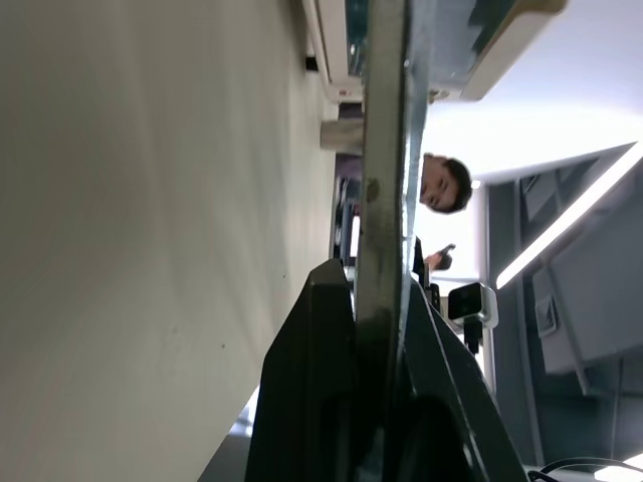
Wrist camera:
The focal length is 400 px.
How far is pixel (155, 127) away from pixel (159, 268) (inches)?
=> 1.7
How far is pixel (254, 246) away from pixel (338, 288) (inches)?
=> 5.9
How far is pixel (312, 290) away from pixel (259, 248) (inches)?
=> 6.2
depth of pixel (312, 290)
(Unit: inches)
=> 3.0
